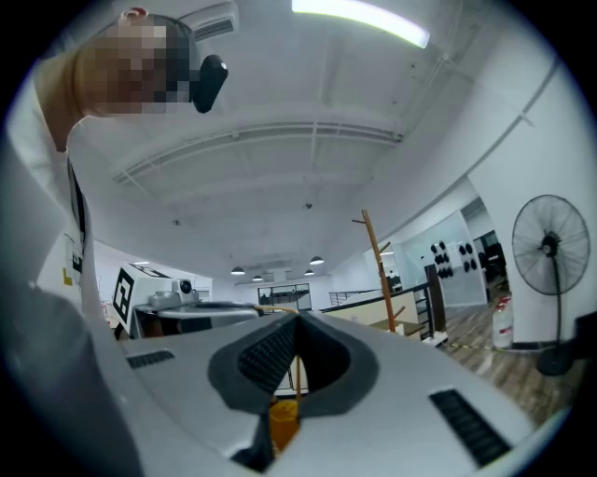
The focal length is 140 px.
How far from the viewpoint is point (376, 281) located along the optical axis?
4.071 metres

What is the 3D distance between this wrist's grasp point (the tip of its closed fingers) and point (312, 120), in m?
2.312

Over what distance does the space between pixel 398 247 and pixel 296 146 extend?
188.50 inches

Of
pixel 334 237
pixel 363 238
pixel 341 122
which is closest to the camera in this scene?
pixel 341 122

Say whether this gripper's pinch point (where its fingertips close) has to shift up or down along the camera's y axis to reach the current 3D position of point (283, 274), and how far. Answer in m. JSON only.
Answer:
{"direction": "down", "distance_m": 1.544}

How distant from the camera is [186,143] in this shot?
1.486 metres

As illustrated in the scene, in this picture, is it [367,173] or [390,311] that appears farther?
[367,173]

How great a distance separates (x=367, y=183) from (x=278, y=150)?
230.9 cm

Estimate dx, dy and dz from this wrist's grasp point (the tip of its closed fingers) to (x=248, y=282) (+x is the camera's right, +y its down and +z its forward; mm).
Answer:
(-2541, 2071, 6549)

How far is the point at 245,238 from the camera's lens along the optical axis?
483.3cm

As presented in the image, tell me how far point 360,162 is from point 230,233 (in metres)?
4.224

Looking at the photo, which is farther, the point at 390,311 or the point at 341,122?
the point at 341,122

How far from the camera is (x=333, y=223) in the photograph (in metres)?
4.810

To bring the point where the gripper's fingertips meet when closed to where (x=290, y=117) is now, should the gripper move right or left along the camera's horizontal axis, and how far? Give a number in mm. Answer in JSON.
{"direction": "left", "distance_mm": 117}

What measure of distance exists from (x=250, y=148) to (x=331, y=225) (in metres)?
3.622

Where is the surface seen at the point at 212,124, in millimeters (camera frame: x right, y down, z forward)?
(-1180, -1567, 1401)

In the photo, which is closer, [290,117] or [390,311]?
[390,311]

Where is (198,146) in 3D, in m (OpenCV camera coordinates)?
(-1.574, -1.455, 1.671)

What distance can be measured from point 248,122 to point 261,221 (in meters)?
2.833

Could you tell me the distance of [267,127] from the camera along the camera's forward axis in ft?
5.227

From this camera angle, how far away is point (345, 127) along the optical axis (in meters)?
1.719

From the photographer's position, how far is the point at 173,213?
3.075 metres

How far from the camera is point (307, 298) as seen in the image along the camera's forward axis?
6.251 meters

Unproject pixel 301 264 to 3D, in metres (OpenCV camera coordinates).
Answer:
(0.099, 1.156, 6.742)

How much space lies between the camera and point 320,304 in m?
6.159

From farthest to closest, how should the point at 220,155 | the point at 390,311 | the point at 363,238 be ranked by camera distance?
the point at 363,238, the point at 220,155, the point at 390,311

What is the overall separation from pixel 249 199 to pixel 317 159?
1.837m
